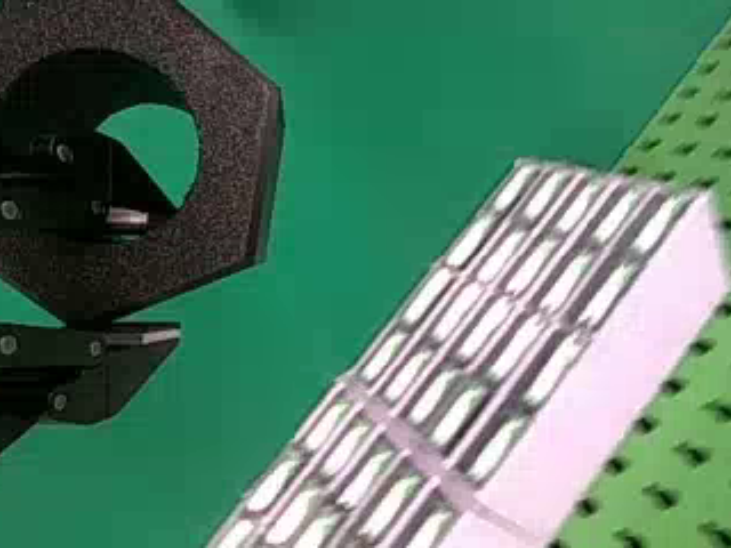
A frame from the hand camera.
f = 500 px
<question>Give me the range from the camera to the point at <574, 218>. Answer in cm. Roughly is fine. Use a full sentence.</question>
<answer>Measured from the camera, the point at <574, 218> is 48 centimetres away.</answer>
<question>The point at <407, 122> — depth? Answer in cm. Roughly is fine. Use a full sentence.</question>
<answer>Seen from the camera, the point at <407, 122> lies at a depth of 51 centimetres.</answer>
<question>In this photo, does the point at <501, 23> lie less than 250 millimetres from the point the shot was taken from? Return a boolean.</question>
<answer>False</answer>
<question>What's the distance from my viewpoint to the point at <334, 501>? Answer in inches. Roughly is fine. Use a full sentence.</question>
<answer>Measured from the camera, the point at <334, 501> is 18 inches away.</answer>
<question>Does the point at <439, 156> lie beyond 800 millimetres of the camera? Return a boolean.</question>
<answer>False</answer>
